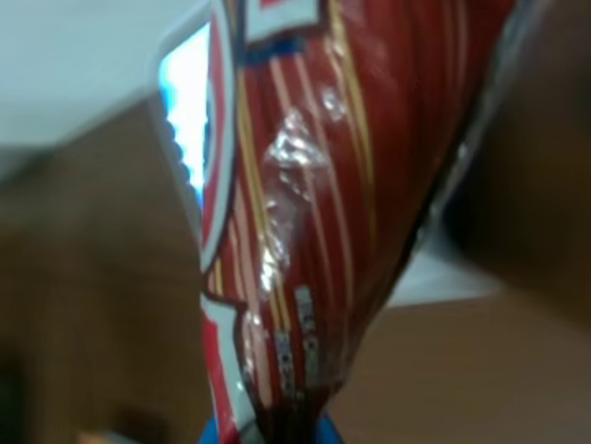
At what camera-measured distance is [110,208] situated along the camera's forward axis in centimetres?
42.6

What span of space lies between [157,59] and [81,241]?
7.36 inches

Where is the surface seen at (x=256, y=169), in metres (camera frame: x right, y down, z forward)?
(-0.005, -0.006, 0.064)

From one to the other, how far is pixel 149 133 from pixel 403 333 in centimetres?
25.6

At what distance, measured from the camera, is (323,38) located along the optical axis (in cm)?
6.2

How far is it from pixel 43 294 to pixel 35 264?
0.129 ft

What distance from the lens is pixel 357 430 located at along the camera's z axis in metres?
0.241

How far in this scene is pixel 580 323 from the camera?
0.614 ft

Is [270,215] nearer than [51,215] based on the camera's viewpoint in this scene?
Yes

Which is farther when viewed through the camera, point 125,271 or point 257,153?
point 125,271

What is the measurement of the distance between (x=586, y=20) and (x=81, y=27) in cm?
27.0

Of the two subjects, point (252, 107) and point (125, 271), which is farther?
point (125, 271)

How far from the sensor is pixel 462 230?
8.67 inches

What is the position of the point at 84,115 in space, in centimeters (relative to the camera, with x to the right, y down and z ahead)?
(-18.4, -9.2, 45.2)

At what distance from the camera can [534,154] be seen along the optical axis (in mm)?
205

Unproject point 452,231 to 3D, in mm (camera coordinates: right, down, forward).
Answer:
(64, 4, 223)

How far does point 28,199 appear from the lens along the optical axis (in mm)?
559

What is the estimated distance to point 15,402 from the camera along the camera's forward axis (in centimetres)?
51.3

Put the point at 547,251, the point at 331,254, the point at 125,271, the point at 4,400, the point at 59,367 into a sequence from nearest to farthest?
1. the point at 331,254
2. the point at 547,251
3. the point at 125,271
4. the point at 59,367
5. the point at 4,400

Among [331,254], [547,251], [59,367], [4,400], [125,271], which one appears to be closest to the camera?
[331,254]

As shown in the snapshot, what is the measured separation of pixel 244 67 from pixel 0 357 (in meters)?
0.620

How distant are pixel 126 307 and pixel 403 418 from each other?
24.1cm

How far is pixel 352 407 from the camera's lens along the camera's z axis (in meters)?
0.245
